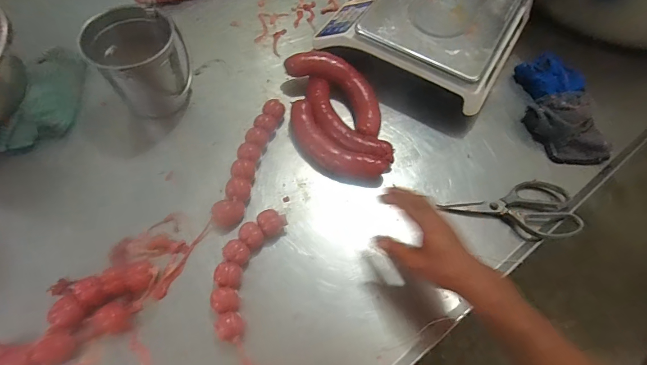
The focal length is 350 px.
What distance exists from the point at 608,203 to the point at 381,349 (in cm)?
147.7

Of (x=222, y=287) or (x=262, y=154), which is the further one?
(x=262, y=154)

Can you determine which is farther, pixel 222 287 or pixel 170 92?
pixel 170 92

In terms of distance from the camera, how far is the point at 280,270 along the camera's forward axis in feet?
1.67

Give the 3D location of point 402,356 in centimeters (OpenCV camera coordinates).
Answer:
(10.3, 22.7, 46.2)

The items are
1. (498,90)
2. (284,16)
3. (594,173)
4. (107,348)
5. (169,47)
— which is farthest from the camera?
(284,16)

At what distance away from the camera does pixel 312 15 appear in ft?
2.46

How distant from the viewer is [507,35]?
62.9cm

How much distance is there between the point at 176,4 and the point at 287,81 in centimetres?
31.4

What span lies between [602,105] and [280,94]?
71.1 cm

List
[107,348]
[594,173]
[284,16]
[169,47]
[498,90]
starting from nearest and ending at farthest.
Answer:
[107,348]
[169,47]
[594,173]
[498,90]
[284,16]

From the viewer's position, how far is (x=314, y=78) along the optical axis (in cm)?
63.1

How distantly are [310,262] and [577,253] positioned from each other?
1300mm

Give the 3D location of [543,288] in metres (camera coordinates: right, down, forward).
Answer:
(0.801, 0.386, 1.291)

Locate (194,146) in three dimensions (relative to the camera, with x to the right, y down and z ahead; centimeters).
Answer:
(-22.3, -6.2, 61.4)

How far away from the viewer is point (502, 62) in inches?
26.06

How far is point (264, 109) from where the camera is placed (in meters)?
0.61

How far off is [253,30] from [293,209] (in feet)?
1.31

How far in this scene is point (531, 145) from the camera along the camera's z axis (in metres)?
0.63

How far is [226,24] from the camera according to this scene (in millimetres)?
725

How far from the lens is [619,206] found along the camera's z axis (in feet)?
4.65

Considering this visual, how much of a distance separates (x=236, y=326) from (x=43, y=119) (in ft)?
1.57

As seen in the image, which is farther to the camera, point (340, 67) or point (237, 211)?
point (340, 67)
